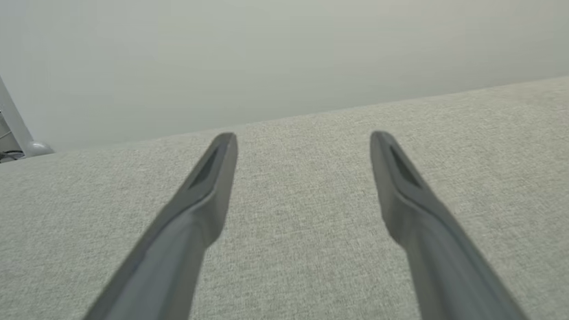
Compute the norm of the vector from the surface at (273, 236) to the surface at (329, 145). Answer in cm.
10.8cm
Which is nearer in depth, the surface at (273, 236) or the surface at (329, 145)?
the surface at (273, 236)
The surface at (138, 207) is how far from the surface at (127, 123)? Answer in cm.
39.0cm
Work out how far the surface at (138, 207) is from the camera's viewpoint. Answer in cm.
24.8cm
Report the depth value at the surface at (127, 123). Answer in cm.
58.4cm
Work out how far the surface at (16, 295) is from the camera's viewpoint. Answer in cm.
19.8cm
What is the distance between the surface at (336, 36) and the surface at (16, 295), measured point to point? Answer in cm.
50.3cm
